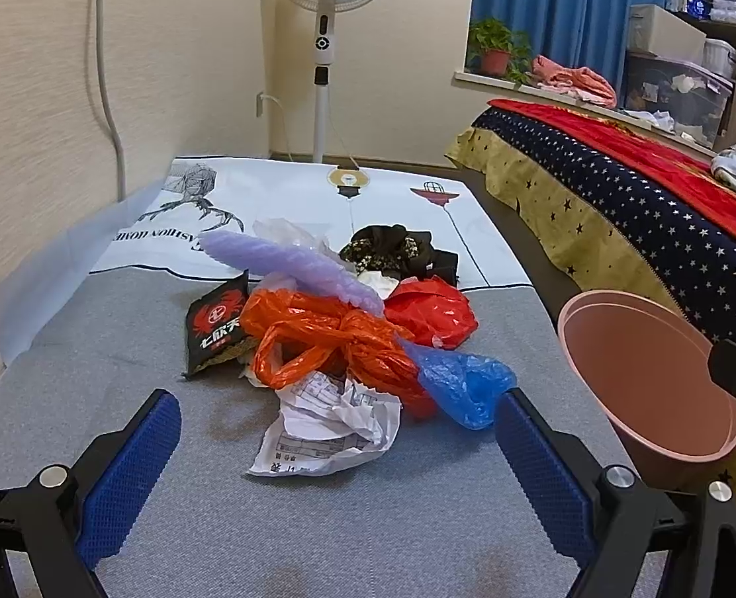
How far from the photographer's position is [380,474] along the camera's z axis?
22.3 cm

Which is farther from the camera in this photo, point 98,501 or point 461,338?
point 461,338

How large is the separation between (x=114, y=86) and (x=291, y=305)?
0.355 meters

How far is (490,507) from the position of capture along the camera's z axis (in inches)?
8.14

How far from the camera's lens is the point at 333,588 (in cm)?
16.2

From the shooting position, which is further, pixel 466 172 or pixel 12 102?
pixel 466 172

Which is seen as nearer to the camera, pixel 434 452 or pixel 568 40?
pixel 434 452

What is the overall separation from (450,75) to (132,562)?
1.746m

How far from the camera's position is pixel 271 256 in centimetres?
27.7

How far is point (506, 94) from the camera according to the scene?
1517mm

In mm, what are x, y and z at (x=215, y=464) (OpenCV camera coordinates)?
(-87, 97, 212)

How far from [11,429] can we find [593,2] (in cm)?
290.5

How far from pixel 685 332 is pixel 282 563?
19.45 inches

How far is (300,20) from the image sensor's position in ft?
4.238

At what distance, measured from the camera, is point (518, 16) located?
179.7cm

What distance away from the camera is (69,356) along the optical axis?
25.3cm

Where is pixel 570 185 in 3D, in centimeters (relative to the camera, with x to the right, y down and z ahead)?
(38.1, -20.6, 67.5)

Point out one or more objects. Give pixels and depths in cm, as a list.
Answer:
- black snack wrapper (215, 326): 27.9 cm
- standing fan (328, 13): 111.8 cm
- red bag (431, 310): 32.3 cm
- blue bag (462, 384): 21.2 cm
- white printed sheet (312, 204): 53.5 cm
- grey mat (273, 542): 17.8 cm
